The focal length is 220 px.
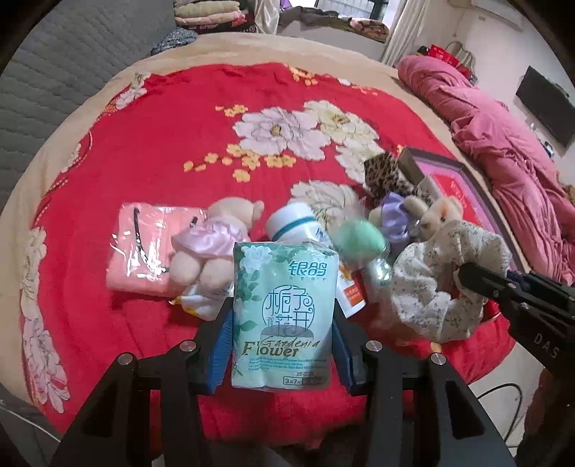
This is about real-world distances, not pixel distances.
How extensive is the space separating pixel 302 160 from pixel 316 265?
0.234 metres

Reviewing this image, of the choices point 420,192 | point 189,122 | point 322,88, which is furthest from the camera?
point 322,88

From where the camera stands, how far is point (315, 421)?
146 millimetres

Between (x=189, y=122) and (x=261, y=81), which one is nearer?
(x=189, y=122)

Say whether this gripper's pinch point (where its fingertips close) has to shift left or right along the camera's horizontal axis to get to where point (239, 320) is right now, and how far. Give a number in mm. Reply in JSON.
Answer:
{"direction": "left", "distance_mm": 20}

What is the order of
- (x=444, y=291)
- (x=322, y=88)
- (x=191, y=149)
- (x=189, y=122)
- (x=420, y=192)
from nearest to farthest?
1. (x=444, y=291)
2. (x=420, y=192)
3. (x=191, y=149)
4. (x=189, y=122)
5. (x=322, y=88)

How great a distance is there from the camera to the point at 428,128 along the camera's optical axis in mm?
494

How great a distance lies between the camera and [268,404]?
147 mm

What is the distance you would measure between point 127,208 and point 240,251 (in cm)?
14.4

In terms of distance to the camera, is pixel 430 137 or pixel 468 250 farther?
pixel 430 137

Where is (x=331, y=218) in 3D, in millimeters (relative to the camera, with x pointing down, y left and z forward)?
(-32, -54, 250)

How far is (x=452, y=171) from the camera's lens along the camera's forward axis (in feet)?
1.255

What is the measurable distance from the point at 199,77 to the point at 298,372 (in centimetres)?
60.4

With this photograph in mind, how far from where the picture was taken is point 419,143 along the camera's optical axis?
16.94 inches

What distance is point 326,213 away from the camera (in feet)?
0.830

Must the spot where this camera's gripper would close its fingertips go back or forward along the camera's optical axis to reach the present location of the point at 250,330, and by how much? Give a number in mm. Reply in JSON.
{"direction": "back", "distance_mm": 34}

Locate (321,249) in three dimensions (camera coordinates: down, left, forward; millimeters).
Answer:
(2, -19, 111)

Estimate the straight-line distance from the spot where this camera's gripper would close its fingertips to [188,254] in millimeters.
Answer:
77

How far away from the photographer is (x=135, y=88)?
0.361 metres

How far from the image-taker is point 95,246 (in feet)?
0.582

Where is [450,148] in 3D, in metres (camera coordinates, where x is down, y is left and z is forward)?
(-0.313, -0.534, 0.513)

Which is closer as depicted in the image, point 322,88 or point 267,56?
point 322,88

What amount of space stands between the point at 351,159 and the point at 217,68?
0.438 metres

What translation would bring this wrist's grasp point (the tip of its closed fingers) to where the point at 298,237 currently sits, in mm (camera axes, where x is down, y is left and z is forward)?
(-42, -12, 54)

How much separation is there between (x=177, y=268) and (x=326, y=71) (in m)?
0.844

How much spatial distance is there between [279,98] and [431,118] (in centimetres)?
66.2

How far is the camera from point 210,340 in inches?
3.18
